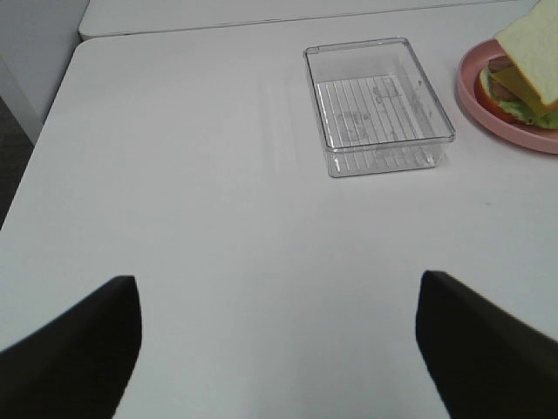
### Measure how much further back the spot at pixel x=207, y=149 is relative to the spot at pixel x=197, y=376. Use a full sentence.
Compared with the spot at pixel x=197, y=376, the spot at pixel x=207, y=149 is farther from the lens by 16.9 cm.

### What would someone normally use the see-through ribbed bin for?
It is normally used to hold and organize small items.

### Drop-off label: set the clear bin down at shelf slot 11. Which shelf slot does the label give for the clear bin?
The label gives shelf slot 11.

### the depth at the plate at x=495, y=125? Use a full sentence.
The plate at x=495, y=125 has a depth from the camera of 49.2 cm.

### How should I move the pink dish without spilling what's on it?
Keep it level and lift it slowly by the rim so the sandwich doesn't slide off.

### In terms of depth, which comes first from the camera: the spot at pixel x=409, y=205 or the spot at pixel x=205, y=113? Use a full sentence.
Comparing how far the spot at pixel x=409, y=205 and the spot at pixel x=205, y=113 are from the camera, the nearer is the spot at pixel x=409, y=205.

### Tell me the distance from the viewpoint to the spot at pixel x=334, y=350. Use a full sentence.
The spot at pixel x=334, y=350 appears at a camera distance of 35.2 cm.

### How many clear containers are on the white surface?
There is one clear container.

